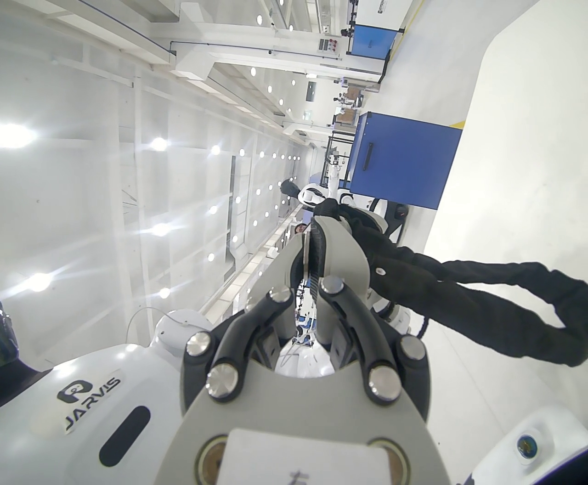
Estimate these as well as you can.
[INFO] the spot at (393, 199) camera range (centimeters): 108.2
[INFO] farther item, the spot at (276, 168) vs the spot at (146, 428): spot at (276, 168)
[INFO] depth to the spot at (372, 380) (centimeters): 5.8
[INFO] further back: the spot at (330, 66) or the spot at (418, 145): spot at (330, 66)
[INFO] the spot at (277, 201) depth from viewpoint (centimeters): 672.0
